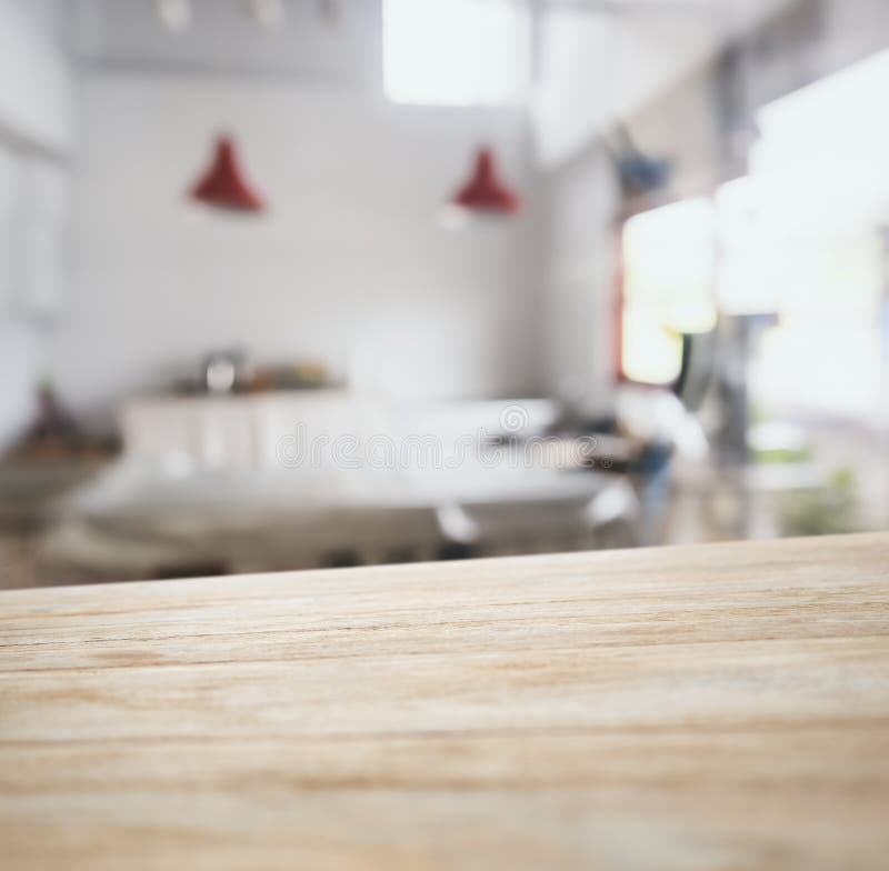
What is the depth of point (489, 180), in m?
3.83
